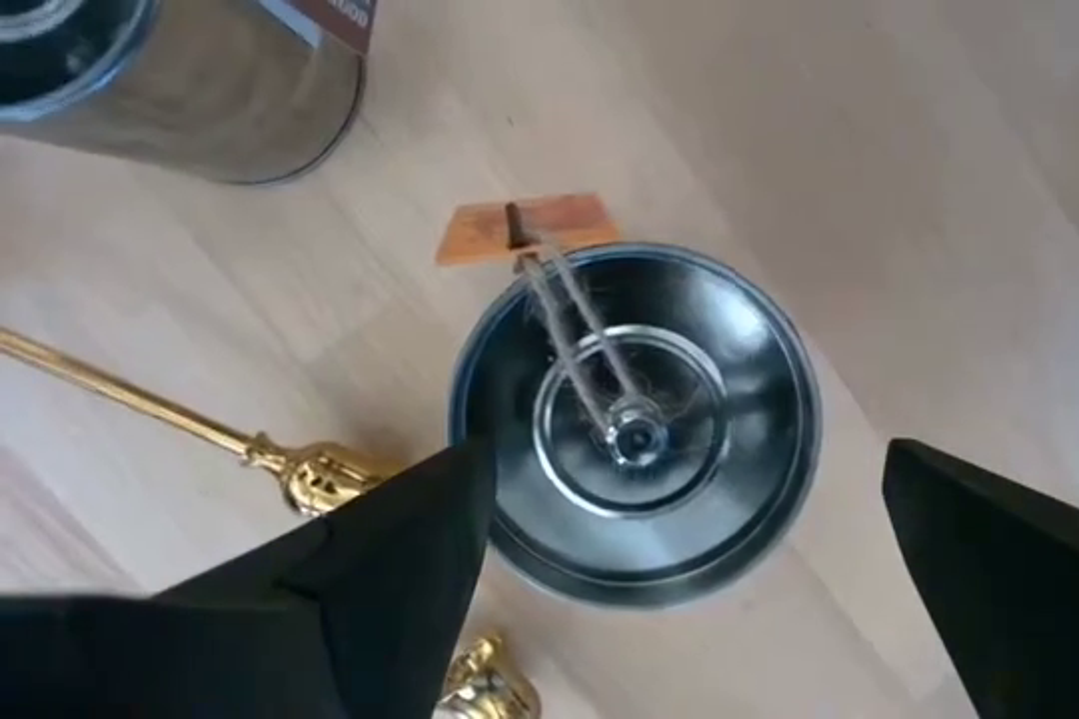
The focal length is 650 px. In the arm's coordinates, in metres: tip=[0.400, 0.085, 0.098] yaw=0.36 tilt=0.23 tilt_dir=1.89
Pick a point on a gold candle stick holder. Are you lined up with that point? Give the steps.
Gold candle stick holder: pixel (326, 472)
Spot straight below the gripper: (688, 436)
Offset right in the image ~ -0.105 m
Offset up in the image ~ -0.028 m
Image right, in the arm's axes = (cos(yaw), sin(yaw)) = (cos(0.36), sin(0.36)) = (0.936, 0.352)
Image up, in the arm's axes = (-sin(yaw), cos(yaw)) = (-0.352, 0.936)
Move = offset right * image right + offset up * image up = -0.105 * (0.936, 0.352) + (-0.028) * (-0.352, 0.936) = (-0.088, -0.063) m
Target = tip + move = (0.400, 0.085) + (-0.088, -0.063) = (0.312, 0.022) m
Length of the move = sqrt((-0.088)**2 + (-0.063)**2) = 0.108 m
Lined up (within 0.02 m)? 0.108 >= 0.02, so no
